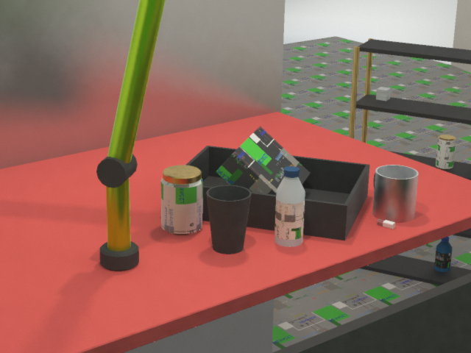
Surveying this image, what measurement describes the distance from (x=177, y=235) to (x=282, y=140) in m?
0.679

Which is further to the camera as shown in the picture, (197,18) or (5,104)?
(197,18)

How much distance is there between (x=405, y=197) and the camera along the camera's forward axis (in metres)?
1.942

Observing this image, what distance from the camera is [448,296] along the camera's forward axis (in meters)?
1.410

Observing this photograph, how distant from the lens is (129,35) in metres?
2.337

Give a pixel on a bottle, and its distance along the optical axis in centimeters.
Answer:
(289, 209), 180.8 centimeters

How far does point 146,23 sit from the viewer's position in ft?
5.110

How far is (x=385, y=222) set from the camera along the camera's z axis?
1.931 metres

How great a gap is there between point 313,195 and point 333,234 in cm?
23.4

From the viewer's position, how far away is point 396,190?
6.348 ft

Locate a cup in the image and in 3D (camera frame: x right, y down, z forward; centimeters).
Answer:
[228, 217], at (-1.3, 7.6, 176.1)

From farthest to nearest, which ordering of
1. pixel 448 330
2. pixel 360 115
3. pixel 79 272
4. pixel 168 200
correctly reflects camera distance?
pixel 360 115 > pixel 168 200 > pixel 79 272 > pixel 448 330

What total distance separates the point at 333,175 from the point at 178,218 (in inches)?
16.56

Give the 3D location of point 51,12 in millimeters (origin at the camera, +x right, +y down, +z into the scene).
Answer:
(-428, -381, 2189)

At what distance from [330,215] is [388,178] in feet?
0.538

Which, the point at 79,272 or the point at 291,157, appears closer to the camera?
the point at 79,272

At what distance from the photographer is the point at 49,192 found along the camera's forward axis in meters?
2.086

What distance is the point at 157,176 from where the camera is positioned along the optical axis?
86.30 inches

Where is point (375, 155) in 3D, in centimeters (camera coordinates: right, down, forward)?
(35.3, -5.3, 236.9)
